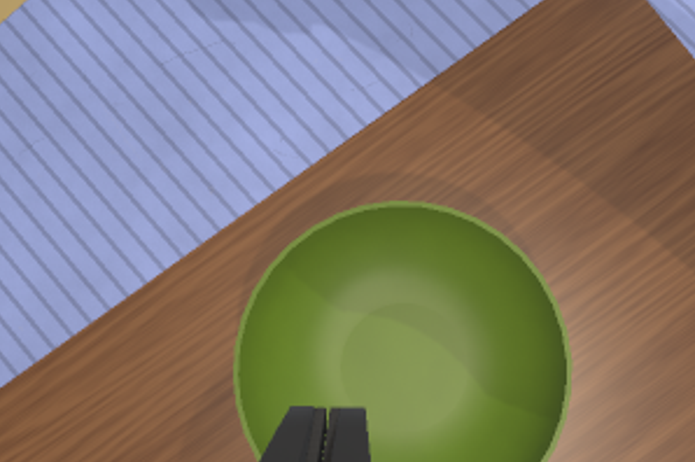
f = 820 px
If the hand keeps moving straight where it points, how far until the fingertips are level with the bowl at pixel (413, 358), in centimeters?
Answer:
approximately 30.8 centimeters
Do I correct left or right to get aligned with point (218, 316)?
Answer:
left
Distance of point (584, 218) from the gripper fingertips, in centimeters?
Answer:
approximately 36.3 centimeters
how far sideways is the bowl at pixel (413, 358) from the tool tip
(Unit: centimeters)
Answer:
2.8 centimeters to the right
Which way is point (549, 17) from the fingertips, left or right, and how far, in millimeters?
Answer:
114 millimeters to the right
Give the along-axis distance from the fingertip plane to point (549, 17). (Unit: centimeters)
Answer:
approximately 38.6 centimeters
